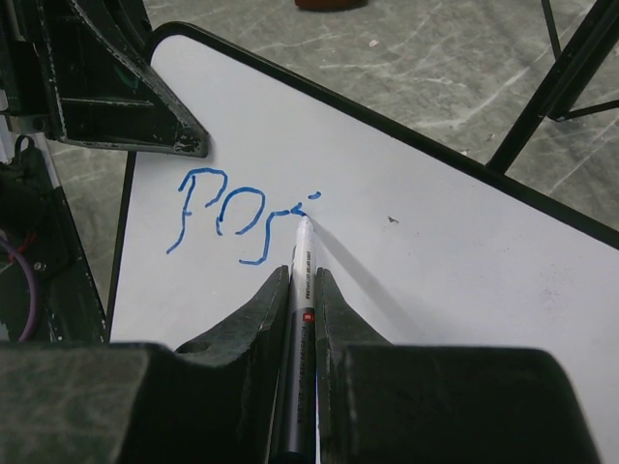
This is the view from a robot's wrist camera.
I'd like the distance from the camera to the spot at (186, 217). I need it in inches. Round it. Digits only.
9
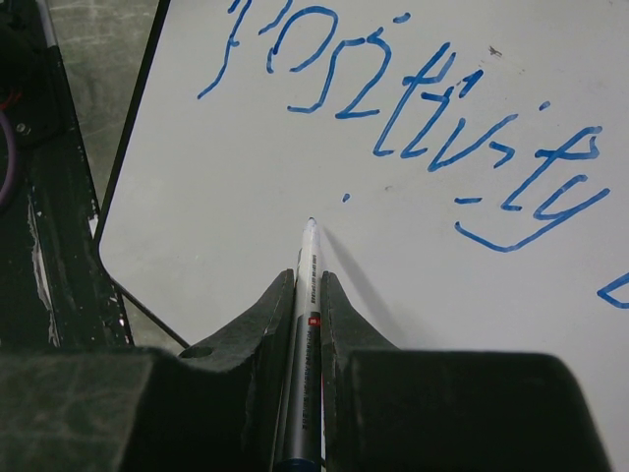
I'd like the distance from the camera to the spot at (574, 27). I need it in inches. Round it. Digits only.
5
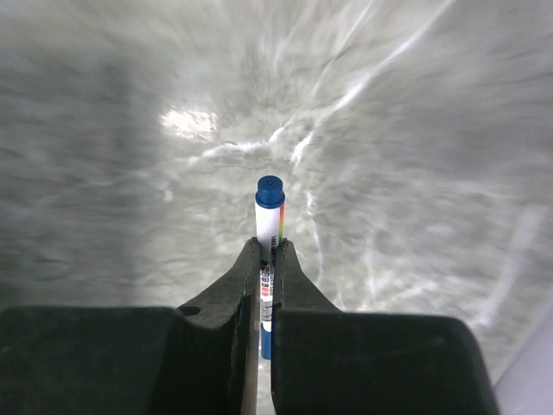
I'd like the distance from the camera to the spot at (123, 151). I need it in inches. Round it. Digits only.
8
